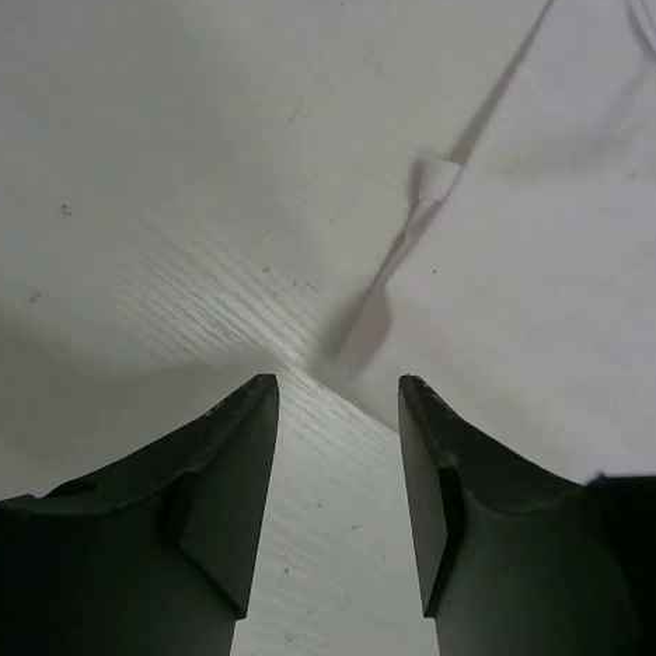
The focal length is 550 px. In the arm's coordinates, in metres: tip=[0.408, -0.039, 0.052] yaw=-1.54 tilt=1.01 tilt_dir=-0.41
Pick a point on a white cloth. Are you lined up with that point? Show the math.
White cloth: pixel (595, 285)
Spot straight below the gripper: (278, 377)
Error right in the picture ≈ 0.168 m
Error up in the picture ≈ 0.036 m
Picture right, in the arm's axes = (cos(yaw), sin(yaw)) = (cos(-1.54), sin(-1.54)) = (0.031, -1.000)
Picture up, in the arm's axes = (-sin(yaw), cos(yaw)) = (1.000, 0.031)
Move = error right × picture right + error up × picture up = 0.168 × (0.031, -1.000) + 0.036 × (1.000, 0.031) = (0.041, -0.167) m
Target = tip + move = (0.408, -0.039) + (0.041, -0.167) = (0.449, -0.206) m
Distance to move = √(0.041² + (-0.167)²) = 0.172 m
Lined up (within 0.02 m)? 0.172 ≥ 0.02, so no
